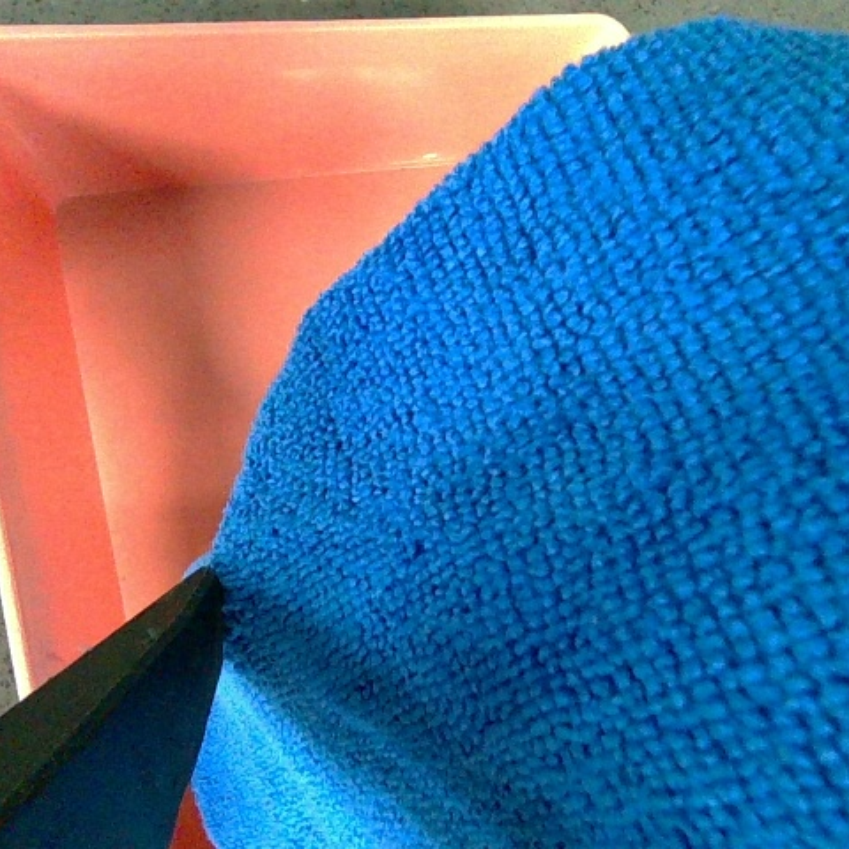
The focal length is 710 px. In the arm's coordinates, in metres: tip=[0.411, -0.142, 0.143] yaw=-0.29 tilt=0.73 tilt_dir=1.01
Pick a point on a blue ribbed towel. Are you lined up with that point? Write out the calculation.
Blue ribbed towel: at (639, 444)
Spot straight below the gripper: (501, 591)
Error right in the picture ≈ 0.000 m
Error up in the picture ≈ 0.016 m
Picture right, in the arm's axes = (cos(yaw), sin(yaw)) = (cos(-0.29), sin(-0.29)) = (0.958, -0.286)
Picture up, in the arm's axes = (-sin(yaw), cos(yaw)) = (0.286, 0.958)
Move = error right × picture right + error up × picture up = 0.000 × (0.958, -0.286) + 0.016 × (0.286, 0.958) = (0.005, 0.015) m
Target = tip + move = (0.411, -0.142) + (0.005, 0.015) = (0.416, -0.127) m
Length of the move = √(0.005² + 0.015²) = 0.016 m
Lined up (within 0.02 m)? 0.016 < 0.02, so yes
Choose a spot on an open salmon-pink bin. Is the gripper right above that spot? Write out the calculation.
Open salmon-pink bin: at (112, 336)
Spot straight below the gripper: (501, 591)
Error right in the picture ≈ -0.103 m
Error up in the picture ≈ 0.093 m
Picture right, in the arm's axes = (cos(yaw), sin(yaw)) = (cos(-0.29), sin(-0.29)) = (0.958, -0.286)
Picture up, in the arm's axes = (-sin(yaw), cos(yaw)) = (0.286, 0.958)
Move = error right × picture right + error up × picture up = -0.103 × (0.958, -0.286) + 0.093 × (0.286, 0.958) = (-0.072, 0.119) m
Target = tip + move = (0.411, -0.142) + (-0.072, 0.119) = (0.339, -0.023) m
Length of the move = √((-0.072)² + 0.119²) = 0.139 m
Lined up (within 0.02 m)? 0.139 ≥ 0.02, so no
